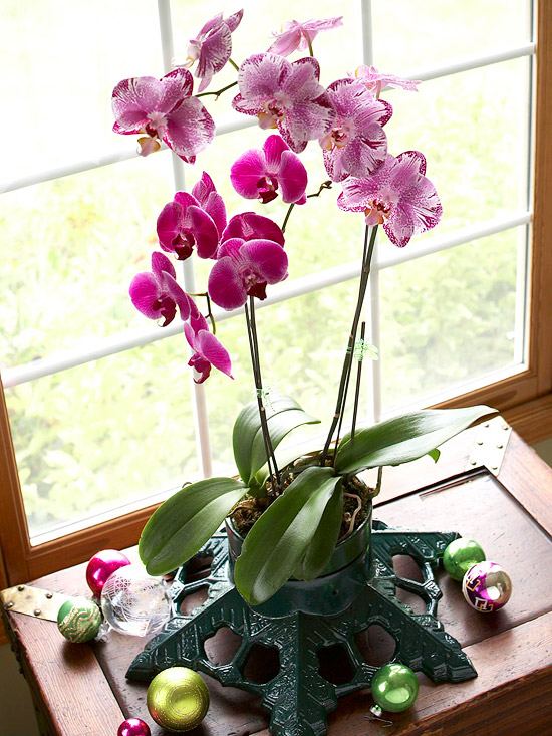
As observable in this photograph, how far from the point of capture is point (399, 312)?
1.81 m

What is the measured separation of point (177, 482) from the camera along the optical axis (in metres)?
1.66

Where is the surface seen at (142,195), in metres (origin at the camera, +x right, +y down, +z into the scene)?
(-0.19, -0.25, 1.54)

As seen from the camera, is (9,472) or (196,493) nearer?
(196,493)

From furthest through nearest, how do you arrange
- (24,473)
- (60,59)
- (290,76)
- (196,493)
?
(24,473), (60,59), (196,493), (290,76)

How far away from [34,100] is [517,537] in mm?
798

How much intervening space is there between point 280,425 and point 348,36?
70 centimetres

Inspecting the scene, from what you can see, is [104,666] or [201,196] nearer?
[201,196]

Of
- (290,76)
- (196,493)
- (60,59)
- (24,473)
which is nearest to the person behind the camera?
(290,76)

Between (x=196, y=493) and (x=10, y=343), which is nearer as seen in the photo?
(x=196, y=493)

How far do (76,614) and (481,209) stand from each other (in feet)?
3.08

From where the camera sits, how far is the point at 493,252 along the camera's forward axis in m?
1.76

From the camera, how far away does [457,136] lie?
1.69 m

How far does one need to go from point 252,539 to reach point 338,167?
368 millimetres

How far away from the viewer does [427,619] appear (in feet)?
3.77

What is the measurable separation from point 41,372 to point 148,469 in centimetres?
42

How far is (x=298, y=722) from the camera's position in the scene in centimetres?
106

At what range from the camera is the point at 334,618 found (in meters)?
1.13

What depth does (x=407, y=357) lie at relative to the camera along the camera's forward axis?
1804 mm

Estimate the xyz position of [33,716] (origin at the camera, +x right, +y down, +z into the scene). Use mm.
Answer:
(-367, 527, 1638)

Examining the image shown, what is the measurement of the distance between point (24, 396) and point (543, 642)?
865mm

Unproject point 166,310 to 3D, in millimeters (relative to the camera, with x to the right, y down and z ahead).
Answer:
(-96, -50, 949)

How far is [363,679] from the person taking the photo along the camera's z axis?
111cm
